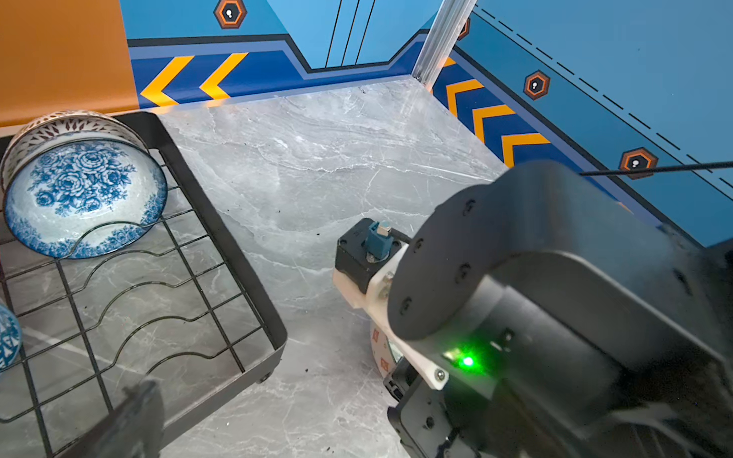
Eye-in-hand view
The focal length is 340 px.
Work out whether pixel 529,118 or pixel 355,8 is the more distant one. pixel 529,118
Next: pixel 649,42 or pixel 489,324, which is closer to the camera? pixel 489,324
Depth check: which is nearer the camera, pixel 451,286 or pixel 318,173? pixel 451,286
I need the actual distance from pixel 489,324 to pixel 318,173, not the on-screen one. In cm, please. 40.0
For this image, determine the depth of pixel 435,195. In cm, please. 52.9
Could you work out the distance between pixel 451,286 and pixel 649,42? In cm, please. 61.3
